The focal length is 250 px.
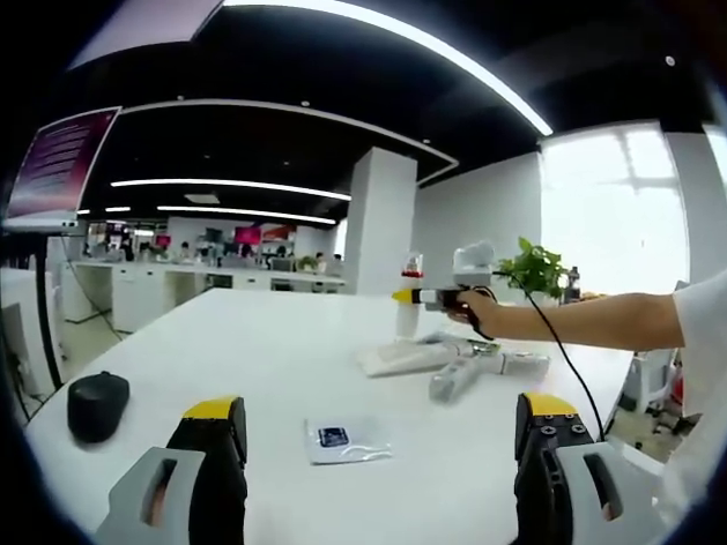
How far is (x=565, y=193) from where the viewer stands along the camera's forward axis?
177.2cm

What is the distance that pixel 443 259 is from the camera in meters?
3.626

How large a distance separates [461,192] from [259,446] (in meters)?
3.827

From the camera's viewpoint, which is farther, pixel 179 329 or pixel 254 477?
pixel 179 329

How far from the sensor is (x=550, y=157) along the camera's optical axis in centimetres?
191.0

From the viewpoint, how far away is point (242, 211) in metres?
5.009

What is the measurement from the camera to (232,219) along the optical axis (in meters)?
4.975

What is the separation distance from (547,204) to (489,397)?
2.687 meters

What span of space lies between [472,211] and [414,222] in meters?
1.478

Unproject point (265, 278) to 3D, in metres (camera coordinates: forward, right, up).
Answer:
(2.305, -0.982, -0.055)

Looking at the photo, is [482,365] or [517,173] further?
[517,173]

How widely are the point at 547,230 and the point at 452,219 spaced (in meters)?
1.637

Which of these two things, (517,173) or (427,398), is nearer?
(427,398)

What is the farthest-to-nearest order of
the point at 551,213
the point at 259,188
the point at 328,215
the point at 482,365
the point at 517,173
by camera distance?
the point at 328,215 > the point at 259,188 > the point at 517,173 > the point at 551,213 > the point at 482,365

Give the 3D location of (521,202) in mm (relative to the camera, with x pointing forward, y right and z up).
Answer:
(2329, 1823, 845)

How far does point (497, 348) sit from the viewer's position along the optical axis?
1.428 ft

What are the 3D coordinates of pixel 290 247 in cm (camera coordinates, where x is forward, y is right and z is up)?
(504.2, -155.3, 53.7)

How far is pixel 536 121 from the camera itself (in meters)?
1.584

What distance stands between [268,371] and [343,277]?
3085mm

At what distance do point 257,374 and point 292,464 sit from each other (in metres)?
0.153

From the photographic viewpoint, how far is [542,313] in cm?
28.1

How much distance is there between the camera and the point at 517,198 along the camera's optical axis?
2.392 meters

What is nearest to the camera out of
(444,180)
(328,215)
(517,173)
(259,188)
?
(517,173)
